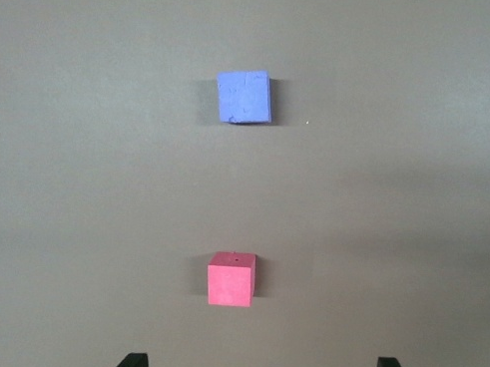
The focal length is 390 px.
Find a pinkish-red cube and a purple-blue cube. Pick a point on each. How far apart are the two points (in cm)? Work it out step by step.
Pinkish-red cube: pixel (231, 279), depth: about 53.6 cm
Purple-blue cube: pixel (244, 96), depth: about 47.6 cm
Difference in the image plane: about 23.5 cm
Depth difference = 53.6 - 47.6 = 6.0 cm
Straight-line distance = sqrt(difference in the image plane^2 + depth difference^2) = sqrt(23.5^2 + 6.0^2) = 24.3 cm
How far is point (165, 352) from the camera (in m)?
0.634
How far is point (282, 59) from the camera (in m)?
0.517
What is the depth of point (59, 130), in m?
0.547
